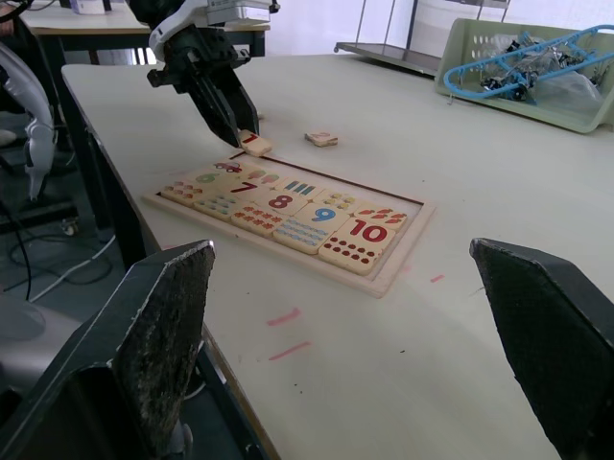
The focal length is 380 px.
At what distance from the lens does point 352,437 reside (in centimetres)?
14.7

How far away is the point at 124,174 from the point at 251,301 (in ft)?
0.646

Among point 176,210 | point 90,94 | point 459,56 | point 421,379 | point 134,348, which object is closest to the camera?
point 134,348

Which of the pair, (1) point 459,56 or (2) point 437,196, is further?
(1) point 459,56

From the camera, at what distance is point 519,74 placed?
0.564 m

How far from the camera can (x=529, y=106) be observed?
52.9cm

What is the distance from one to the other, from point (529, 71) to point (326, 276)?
57.0cm

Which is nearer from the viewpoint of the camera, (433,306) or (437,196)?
(433,306)

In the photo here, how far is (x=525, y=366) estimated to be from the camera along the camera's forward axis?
3.06 inches

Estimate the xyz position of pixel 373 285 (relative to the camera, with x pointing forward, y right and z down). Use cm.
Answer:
(22.0, 4.1, 3.3)

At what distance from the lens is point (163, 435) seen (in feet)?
0.222

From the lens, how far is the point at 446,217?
0.949 ft

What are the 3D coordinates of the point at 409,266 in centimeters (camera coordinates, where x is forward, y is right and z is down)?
(23.7, 6.7, 2.4)

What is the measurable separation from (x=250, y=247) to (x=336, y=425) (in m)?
0.126

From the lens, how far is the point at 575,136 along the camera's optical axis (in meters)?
0.466

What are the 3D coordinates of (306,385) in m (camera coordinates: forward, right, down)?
(0.165, 0.001, 0.070)

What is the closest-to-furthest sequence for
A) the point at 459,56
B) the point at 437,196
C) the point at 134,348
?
the point at 134,348 < the point at 437,196 < the point at 459,56

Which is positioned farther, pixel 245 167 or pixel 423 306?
pixel 245 167

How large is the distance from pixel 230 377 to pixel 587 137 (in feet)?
1.736

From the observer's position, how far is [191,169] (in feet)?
1.120

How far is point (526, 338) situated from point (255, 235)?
0.197 m

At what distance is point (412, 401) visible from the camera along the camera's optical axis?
0.160 metres

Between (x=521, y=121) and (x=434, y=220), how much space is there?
336 millimetres
